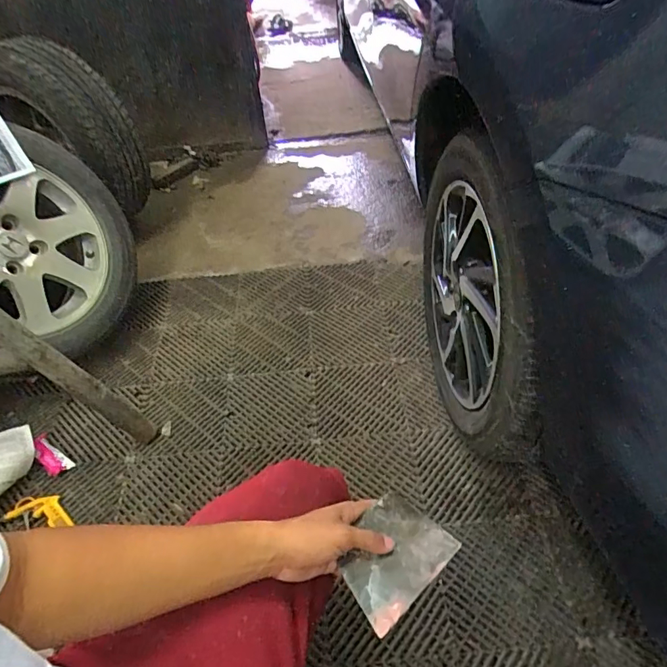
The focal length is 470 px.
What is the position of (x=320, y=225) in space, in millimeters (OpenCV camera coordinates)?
(-44, -371, 1621)

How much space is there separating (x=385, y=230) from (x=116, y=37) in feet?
4.202

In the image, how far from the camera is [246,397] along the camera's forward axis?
43.49 inches

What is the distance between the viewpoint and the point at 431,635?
29.96 inches

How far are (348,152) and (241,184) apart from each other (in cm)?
45.6

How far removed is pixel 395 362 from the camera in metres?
1.155

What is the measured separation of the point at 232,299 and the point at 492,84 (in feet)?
2.824

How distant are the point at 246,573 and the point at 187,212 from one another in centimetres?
150.1

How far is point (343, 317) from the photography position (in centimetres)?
127.8

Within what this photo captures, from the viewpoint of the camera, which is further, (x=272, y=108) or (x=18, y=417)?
(x=272, y=108)

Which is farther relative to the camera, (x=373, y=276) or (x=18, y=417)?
(x=373, y=276)

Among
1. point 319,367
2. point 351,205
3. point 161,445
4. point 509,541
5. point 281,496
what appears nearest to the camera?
point 281,496

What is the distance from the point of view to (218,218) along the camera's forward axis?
1.692m

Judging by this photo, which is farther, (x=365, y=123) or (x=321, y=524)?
(x=365, y=123)

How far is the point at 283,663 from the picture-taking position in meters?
0.476

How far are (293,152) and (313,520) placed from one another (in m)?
1.773

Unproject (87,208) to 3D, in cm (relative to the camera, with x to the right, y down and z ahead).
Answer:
(-59.9, -30.5, 114.4)

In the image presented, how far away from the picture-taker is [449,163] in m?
0.862

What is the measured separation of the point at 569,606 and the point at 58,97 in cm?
160.2

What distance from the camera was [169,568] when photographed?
1.436 feet

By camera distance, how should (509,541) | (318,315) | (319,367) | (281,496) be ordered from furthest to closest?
(318,315) → (319,367) → (509,541) → (281,496)

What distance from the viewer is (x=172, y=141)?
6.317 feet

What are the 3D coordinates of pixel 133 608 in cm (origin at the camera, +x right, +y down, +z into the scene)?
(-18.0, 24.7, 42.3)
